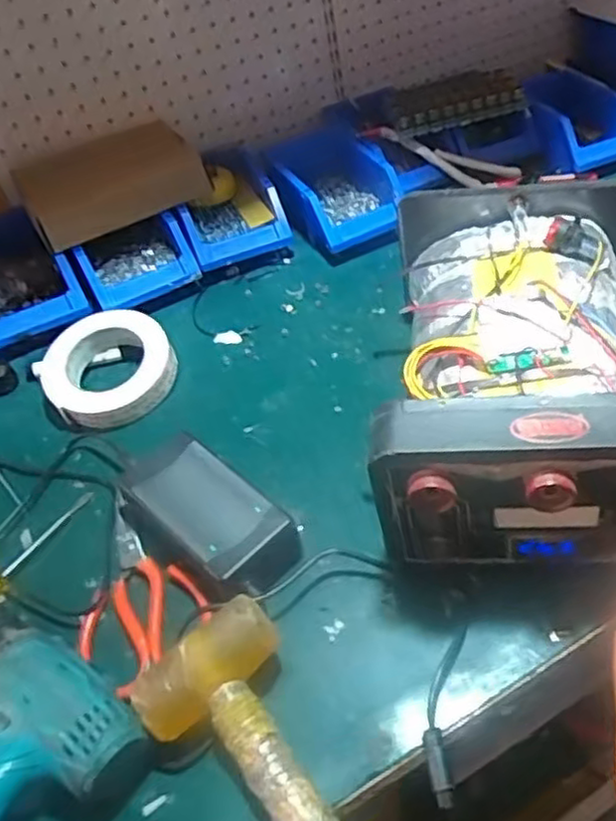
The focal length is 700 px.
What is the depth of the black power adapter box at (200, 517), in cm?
56.1
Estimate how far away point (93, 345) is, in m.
0.665
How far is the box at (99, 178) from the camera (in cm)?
78.9
